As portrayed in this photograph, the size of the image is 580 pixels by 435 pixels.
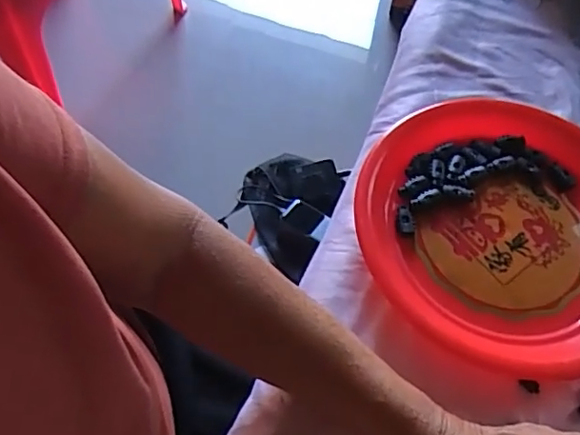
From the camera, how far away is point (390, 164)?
50.9cm

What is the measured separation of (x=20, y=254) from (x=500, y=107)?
44.9cm

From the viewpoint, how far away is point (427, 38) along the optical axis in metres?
0.601

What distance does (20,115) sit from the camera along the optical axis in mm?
266

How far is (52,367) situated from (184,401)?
24.2 cm

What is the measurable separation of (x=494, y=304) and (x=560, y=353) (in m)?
0.061

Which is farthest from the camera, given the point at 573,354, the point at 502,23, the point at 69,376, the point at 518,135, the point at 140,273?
the point at 502,23

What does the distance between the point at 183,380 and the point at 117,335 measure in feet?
0.682

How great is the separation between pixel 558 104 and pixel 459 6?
16.0 centimetres

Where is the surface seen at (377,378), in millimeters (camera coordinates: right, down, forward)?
(59, 107, 378)

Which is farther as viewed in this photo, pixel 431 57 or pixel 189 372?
pixel 431 57

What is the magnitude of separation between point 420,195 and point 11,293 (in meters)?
0.353

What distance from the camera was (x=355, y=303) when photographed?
1.515ft

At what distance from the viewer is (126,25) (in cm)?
148.8

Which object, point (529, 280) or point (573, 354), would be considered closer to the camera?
point (573, 354)

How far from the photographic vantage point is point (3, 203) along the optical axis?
0.232 metres

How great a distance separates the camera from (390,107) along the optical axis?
570 millimetres

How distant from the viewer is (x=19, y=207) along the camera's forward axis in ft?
0.779

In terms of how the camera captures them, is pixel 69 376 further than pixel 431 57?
No

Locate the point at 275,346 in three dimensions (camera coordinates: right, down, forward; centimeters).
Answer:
(-0.9, 8.7, 38.1)

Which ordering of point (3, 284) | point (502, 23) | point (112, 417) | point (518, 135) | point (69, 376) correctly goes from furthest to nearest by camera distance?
point (502, 23)
point (518, 135)
point (112, 417)
point (69, 376)
point (3, 284)

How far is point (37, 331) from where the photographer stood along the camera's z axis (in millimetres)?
249

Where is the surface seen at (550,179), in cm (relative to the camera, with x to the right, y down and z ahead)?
(24.2, -3.5, 51.9)
